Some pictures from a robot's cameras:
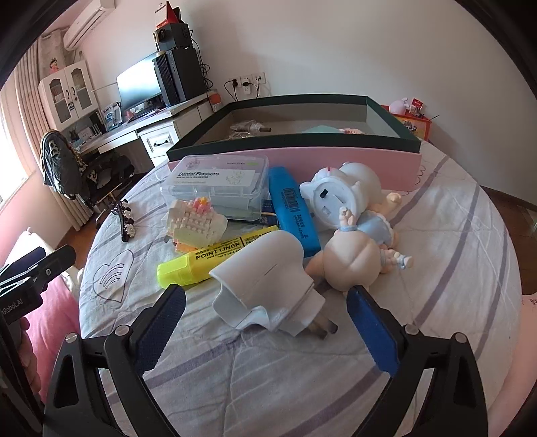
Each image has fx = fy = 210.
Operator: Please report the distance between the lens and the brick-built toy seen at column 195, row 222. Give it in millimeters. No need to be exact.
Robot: Approx. 136 mm.
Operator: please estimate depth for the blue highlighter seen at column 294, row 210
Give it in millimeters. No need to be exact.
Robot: Approx. 152 mm.
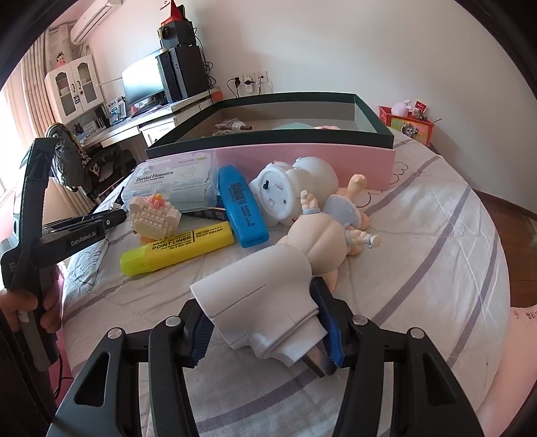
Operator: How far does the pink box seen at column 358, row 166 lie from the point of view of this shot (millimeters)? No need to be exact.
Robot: Approx. 173 mm.
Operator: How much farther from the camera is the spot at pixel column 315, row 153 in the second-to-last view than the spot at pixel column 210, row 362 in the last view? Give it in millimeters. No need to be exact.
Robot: 85 mm.
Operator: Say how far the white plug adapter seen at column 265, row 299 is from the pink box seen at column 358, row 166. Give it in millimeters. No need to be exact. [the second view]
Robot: Approx. 153 mm.
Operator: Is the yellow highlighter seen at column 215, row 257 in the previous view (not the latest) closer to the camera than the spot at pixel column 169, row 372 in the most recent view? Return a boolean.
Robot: False
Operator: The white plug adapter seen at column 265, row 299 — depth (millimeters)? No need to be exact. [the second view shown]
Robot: Approx. 82 mm.
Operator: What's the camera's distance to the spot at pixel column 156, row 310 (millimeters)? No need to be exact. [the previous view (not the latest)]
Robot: Approx. 80 mm.
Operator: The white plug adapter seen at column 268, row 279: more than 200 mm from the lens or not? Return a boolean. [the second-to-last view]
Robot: False
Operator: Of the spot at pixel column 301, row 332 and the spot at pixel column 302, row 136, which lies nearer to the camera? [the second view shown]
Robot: The spot at pixel column 301, row 332.
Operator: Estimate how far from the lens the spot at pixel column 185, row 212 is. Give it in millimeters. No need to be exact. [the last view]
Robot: Approx. 178 mm.
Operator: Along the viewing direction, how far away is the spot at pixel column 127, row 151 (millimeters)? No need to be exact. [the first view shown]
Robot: Approx. 1754 mm.
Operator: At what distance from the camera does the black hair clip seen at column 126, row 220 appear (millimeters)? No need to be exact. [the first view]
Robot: Approx. 208 mm.
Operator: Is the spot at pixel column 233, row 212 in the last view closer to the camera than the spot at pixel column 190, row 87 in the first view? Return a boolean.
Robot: True
